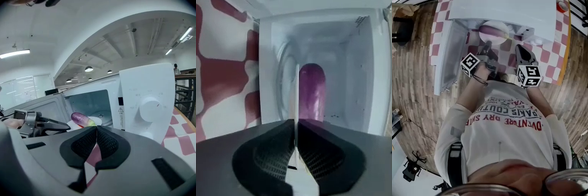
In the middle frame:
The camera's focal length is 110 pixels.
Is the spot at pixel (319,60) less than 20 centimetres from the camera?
no
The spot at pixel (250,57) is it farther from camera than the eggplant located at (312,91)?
yes
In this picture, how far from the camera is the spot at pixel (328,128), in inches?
3.6 inches
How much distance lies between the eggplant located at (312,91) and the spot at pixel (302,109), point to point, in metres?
0.028 metres
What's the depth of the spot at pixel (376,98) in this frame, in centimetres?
15.7 centimetres
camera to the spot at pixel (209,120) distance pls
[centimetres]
13.2 centimetres
